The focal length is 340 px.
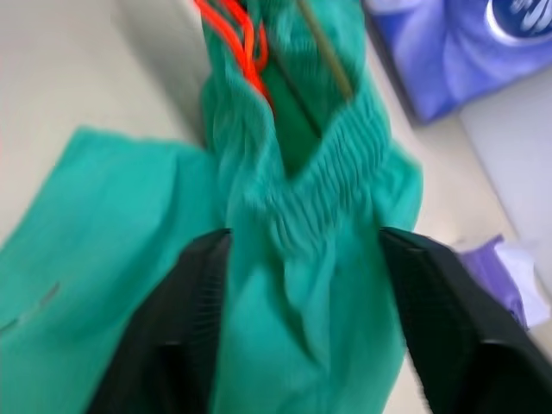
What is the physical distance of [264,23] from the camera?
16.3 cm

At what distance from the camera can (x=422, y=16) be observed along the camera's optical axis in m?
0.463

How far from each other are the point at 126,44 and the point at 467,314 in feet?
0.880

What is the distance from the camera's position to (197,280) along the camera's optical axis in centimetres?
7.1

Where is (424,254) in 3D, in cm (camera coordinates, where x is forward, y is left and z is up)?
(7.8, -3.4, -1.1)

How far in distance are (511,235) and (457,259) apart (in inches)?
26.37

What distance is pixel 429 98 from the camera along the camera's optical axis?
474 mm

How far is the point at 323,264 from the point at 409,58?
0.468 metres

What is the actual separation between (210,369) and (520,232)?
2.314ft

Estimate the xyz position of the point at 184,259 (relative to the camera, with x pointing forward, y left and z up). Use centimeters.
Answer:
(8.0, 2.1, -1.2)

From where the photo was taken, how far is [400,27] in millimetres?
474

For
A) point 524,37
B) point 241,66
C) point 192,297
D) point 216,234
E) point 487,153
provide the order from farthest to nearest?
point 487,153
point 524,37
point 241,66
point 216,234
point 192,297

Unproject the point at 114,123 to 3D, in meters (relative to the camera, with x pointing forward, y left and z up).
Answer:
(0.214, 0.101, 0.053)

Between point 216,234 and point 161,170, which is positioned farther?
point 161,170

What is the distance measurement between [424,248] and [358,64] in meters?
0.075

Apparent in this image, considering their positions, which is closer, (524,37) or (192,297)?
(192,297)

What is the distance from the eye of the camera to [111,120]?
21.4 cm

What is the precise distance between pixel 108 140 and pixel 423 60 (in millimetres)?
439

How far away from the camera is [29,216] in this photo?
0.167 meters

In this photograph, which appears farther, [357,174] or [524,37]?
[524,37]

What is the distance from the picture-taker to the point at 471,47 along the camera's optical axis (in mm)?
448

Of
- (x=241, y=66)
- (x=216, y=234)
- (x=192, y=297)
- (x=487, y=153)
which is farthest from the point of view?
(x=487, y=153)

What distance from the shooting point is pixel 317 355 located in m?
0.101
